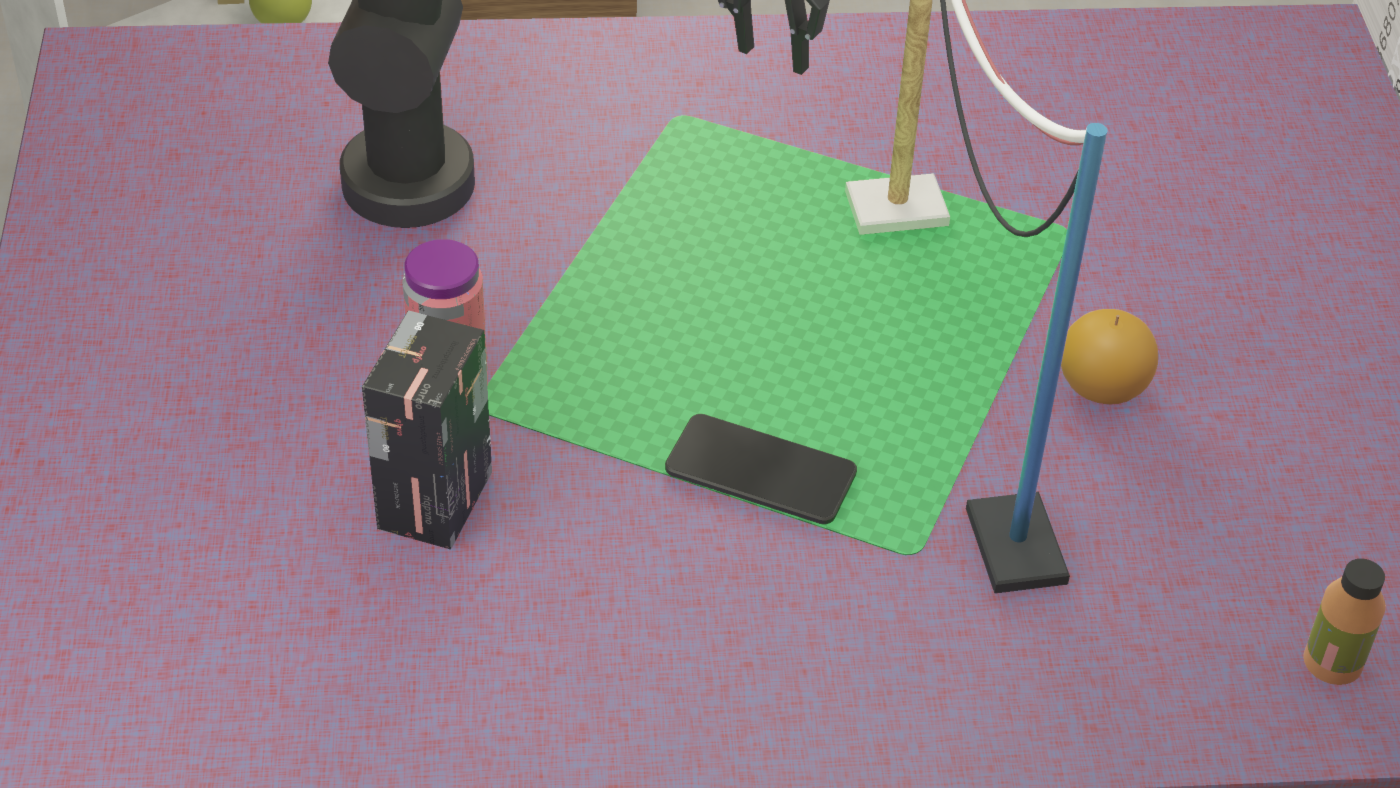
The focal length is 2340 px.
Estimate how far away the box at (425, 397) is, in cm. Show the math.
Actual size ≈ 19.1 cm
Opposite edges: (421, 314), (433, 544)
Size in pixels = √((433 - 421)² + (544 - 314)²) = 230 px
Distance from the camera = focal length × actual size / size in pixels = 2340 × 19.1 / 230 = 194.3 cm
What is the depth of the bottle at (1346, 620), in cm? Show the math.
Actual size ≈ 4.5 cm
Opposite edges: (1318, 610), (1376, 631)
Size in pixels = √((1376 - 1318)² + (631 - 610)²) = 62 px
Distance from the camera = focal length × actual size / size in pixels = 2340 × 4.5 / 62 = 169.8 cm
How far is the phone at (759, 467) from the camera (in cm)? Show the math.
Actual size ≈ 14.9 cm
Opposite edges: (677, 441), (845, 495)
Size in pixels = √((845 - 677)² + (495 - 441)²) = 176 px
Distance from the camera = focal length × actual size / size in pixels = 2340 × 14.9 / 176 = 198.1 cm
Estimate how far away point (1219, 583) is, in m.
1.889
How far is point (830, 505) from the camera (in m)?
1.922
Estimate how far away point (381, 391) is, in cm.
178.0
